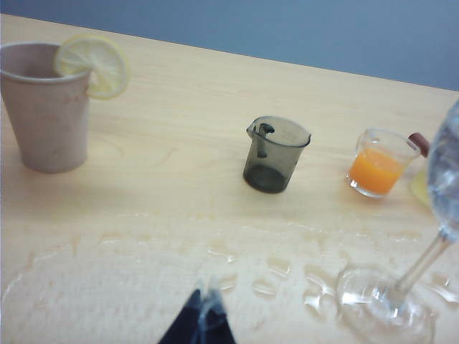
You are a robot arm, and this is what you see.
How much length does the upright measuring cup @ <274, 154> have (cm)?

8.1

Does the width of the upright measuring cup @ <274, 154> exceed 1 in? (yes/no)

Yes

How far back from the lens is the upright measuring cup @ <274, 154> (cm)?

30.6

